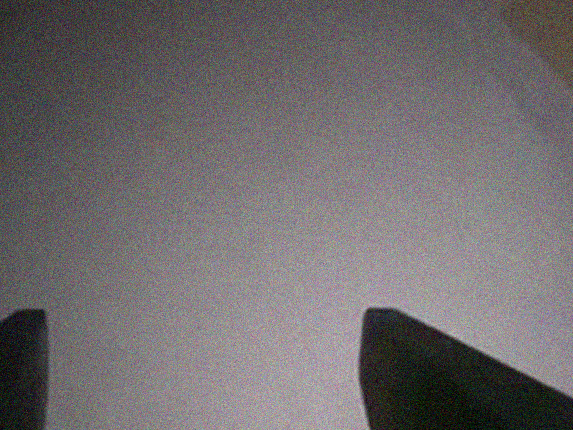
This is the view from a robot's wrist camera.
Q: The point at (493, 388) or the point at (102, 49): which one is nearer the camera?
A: point at (493, 388)
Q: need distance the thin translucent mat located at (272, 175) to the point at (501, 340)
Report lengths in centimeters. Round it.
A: 9
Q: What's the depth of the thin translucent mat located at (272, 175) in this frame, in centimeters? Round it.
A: 29
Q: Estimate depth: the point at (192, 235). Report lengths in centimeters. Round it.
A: 29
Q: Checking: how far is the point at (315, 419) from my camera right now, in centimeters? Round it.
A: 28
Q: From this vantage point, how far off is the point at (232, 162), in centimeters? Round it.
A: 29
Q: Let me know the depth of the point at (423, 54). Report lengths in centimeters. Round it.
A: 30
